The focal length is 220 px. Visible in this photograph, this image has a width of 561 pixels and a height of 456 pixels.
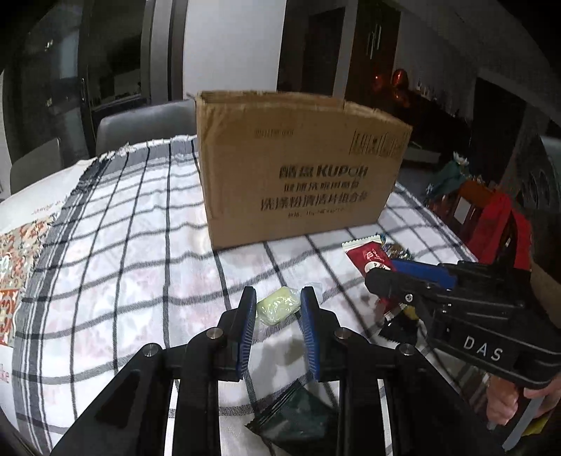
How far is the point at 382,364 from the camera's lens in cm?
6.0

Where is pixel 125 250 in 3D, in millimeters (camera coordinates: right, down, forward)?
(-184, 15, 213)

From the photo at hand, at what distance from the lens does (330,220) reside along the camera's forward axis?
25.4cm

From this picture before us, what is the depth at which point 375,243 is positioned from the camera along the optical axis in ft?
0.500

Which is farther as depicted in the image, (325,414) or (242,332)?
(325,414)

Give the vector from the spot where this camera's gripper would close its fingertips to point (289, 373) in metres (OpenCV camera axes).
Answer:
(0.009, 0.070, 0.014)

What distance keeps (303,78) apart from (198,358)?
3731 millimetres

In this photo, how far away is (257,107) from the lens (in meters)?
0.137

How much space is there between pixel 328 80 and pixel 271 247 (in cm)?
292.8

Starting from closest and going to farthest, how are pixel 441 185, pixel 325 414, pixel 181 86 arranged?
pixel 325 414
pixel 441 185
pixel 181 86

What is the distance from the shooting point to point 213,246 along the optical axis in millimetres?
224

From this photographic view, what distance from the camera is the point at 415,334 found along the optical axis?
162mm

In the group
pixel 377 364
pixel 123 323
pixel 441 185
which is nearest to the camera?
pixel 377 364

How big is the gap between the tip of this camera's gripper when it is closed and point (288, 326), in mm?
61

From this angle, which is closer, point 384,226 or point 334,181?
point 334,181

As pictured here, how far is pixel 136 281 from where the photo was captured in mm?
186

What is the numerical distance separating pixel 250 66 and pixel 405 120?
2227 millimetres

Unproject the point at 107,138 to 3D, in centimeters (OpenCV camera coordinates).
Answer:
(-53.7, -31.7, 46.4)

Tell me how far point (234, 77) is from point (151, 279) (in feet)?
4.291

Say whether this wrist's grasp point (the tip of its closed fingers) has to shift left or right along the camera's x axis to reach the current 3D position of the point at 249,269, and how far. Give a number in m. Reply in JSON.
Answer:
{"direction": "left", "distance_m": 0.029}

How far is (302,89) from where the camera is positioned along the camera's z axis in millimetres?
2833

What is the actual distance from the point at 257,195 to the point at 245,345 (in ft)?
0.467

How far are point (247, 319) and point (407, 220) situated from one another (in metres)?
0.327

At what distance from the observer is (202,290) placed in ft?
0.628

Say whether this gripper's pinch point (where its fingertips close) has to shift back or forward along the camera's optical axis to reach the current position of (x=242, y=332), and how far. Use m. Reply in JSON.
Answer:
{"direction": "back", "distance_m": 0.049}

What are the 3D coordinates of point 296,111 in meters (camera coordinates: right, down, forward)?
(0.014, -0.100, 0.148)

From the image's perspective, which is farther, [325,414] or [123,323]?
[123,323]
